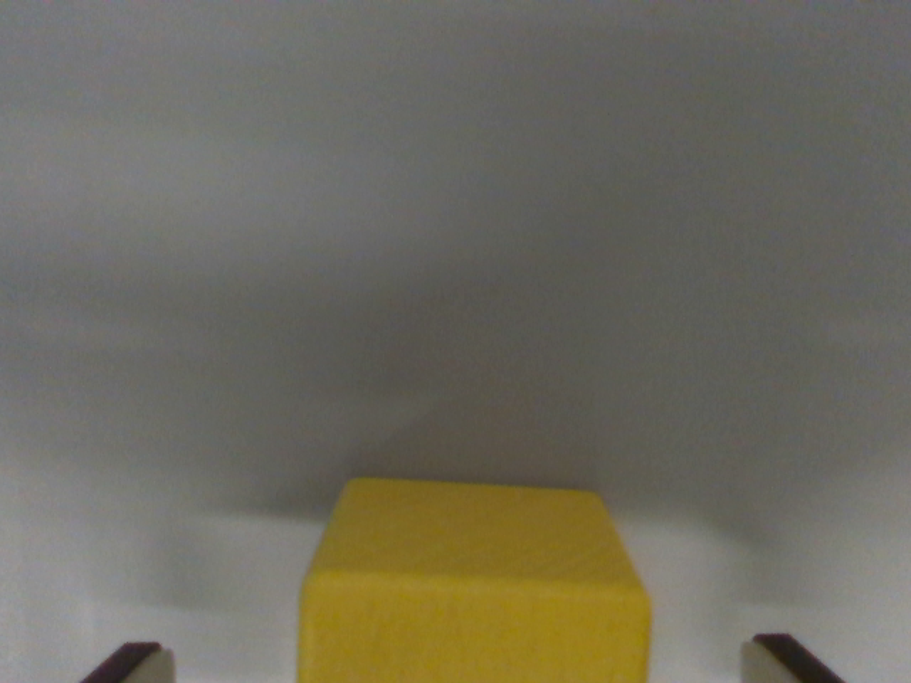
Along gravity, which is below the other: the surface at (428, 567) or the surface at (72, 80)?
The surface at (72, 80).

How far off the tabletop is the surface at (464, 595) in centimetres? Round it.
4 centimeters.

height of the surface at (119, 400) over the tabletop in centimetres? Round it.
0 centimeters.

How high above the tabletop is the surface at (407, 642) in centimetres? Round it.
4 centimeters.

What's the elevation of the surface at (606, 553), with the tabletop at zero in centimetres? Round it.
3 centimeters.

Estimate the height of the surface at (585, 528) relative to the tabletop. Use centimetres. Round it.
2 centimeters.

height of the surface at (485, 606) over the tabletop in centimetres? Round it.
4 centimeters.

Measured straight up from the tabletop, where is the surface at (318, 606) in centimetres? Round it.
4 centimeters.

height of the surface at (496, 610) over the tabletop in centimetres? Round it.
4 centimeters.

